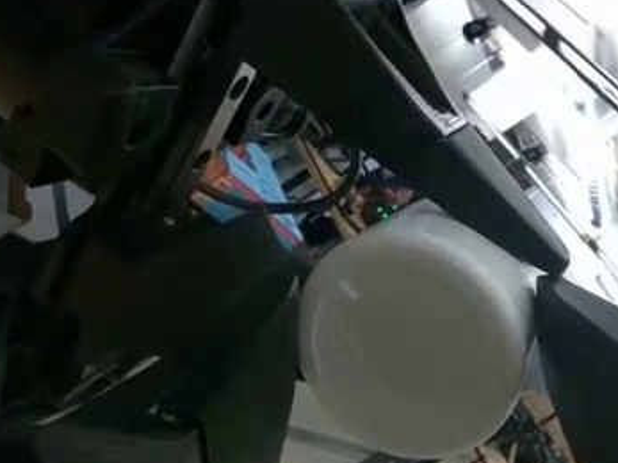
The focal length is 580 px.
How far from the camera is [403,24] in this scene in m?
0.13

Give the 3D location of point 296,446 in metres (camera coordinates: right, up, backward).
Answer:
(-0.057, -1.160, -3.207)

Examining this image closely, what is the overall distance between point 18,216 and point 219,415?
5.229 feet

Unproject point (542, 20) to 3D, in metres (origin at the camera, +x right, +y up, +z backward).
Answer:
(1.439, 1.302, -3.379)

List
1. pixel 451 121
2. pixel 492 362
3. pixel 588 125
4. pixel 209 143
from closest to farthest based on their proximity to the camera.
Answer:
pixel 492 362, pixel 451 121, pixel 209 143, pixel 588 125

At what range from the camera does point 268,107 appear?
0.520 ft

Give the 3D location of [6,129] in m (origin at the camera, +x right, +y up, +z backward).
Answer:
(-0.063, 0.022, -0.127)

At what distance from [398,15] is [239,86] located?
40 millimetres

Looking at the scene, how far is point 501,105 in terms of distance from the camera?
4.52m

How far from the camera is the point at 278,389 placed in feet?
0.29

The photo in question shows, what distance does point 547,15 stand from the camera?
3.60 meters

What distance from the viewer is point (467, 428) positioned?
9.1cm

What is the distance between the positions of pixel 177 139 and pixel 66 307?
4.8cm

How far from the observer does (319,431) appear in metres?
3.55

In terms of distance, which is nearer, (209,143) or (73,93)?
(73,93)

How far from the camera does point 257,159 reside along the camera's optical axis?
179.5 cm

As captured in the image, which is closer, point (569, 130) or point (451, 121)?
point (451, 121)

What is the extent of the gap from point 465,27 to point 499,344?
4.91 m

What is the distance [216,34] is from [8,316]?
0.280ft

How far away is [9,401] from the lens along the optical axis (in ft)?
0.50

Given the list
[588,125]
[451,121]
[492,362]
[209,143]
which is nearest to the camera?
[492,362]

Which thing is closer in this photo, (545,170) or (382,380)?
(382,380)

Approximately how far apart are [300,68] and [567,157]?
4.83 metres
